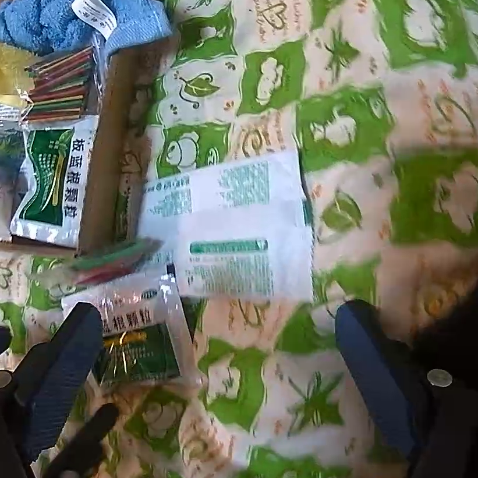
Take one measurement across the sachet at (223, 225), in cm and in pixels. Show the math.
Physical size ≈ 6.6 cm
Opposite edges: (212, 166), (237, 298)
Size in the image = √((237 - 212)² + (298 - 166)²) = 134 px
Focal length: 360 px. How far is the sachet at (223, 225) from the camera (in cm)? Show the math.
Distance = focal length · physical size / size in the image = 360 · 6.6 / 134 = 17.7 cm
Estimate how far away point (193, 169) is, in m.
0.202
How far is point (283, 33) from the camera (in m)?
0.172
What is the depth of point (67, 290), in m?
0.208
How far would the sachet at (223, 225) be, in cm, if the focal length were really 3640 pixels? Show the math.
Distance = focal length · physical size / size in the image = 3640 · 6.6 / 134 = 179.3 cm
